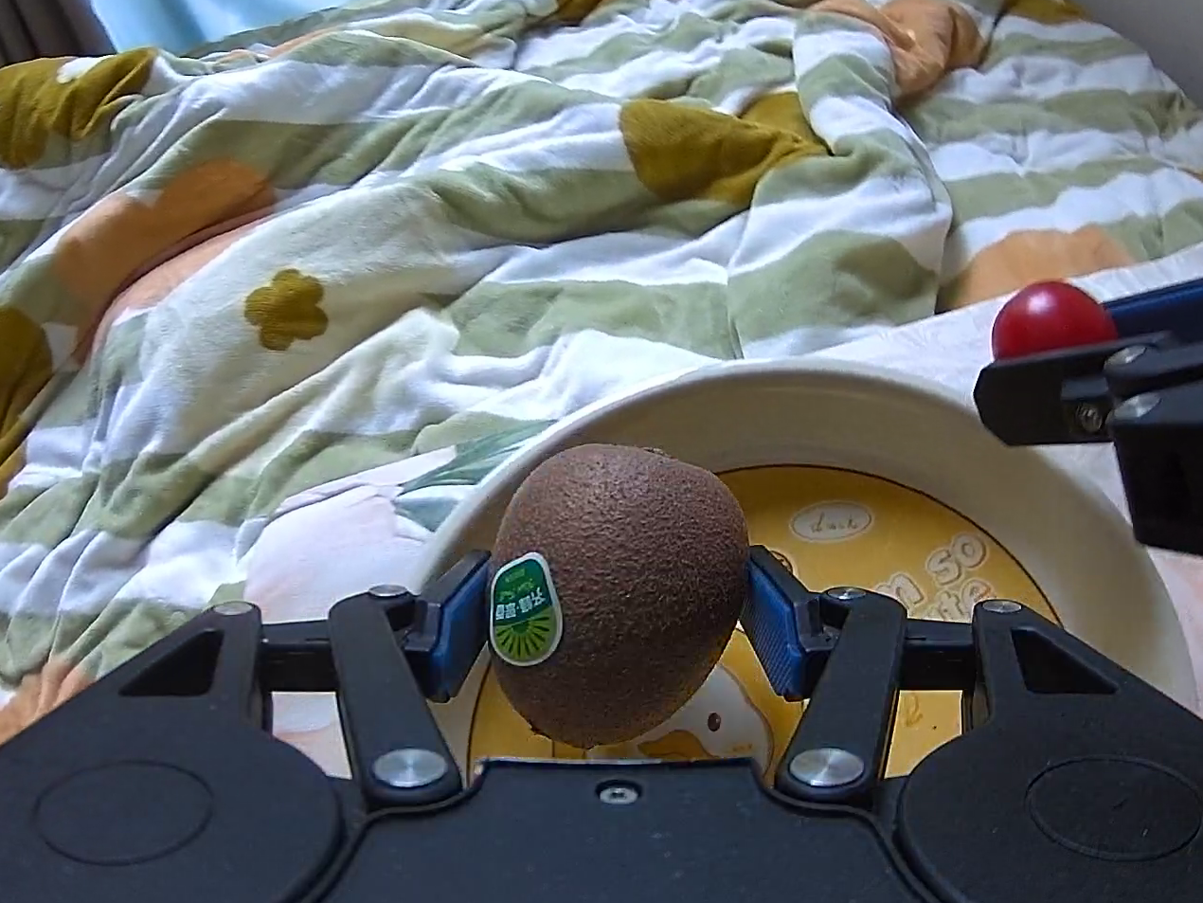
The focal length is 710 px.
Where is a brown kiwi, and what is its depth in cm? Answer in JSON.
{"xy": [641, 538], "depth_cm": 11.6}
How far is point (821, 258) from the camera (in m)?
0.41
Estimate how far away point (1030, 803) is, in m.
0.05
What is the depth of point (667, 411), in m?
0.18
